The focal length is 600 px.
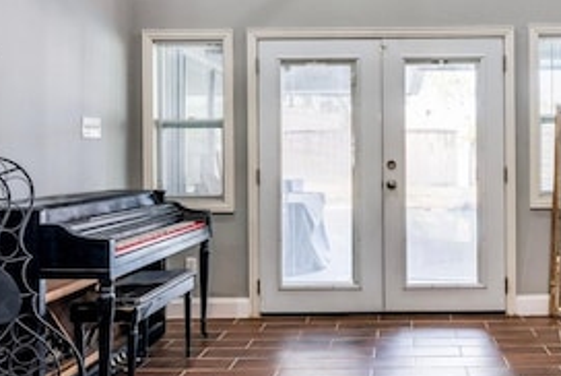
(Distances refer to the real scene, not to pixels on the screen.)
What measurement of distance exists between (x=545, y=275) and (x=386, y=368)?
1.59 meters

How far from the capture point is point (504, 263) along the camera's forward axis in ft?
13.4

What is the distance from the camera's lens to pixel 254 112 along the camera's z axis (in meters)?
4.36

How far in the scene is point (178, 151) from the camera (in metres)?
4.57

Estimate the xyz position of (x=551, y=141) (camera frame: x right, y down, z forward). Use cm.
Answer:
(196, -33, 402)

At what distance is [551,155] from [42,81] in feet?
10.7

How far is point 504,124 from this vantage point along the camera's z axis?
4042 mm

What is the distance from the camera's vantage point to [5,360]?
2.69m

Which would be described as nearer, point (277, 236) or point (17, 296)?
point (17, 296)

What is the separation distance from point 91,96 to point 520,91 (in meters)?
2.87

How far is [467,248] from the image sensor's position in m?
4.15

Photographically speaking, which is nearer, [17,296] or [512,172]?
[17,296]

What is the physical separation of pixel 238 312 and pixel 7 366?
6.11 ft

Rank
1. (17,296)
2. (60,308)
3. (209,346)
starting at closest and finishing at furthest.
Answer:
(17,296), (60,308), (209,346)

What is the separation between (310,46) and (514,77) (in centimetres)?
148

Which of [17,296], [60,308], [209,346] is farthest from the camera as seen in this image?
[209,346]

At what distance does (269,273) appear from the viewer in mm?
4417

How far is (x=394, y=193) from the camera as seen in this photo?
165 inches

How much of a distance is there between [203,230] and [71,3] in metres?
1.54

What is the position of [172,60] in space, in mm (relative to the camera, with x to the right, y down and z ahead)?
(-748, -936, 4567)

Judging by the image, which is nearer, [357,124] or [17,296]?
[17,296]

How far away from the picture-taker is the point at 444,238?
4175mm

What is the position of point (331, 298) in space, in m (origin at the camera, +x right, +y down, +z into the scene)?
(0.39, 0.78, 4.34)
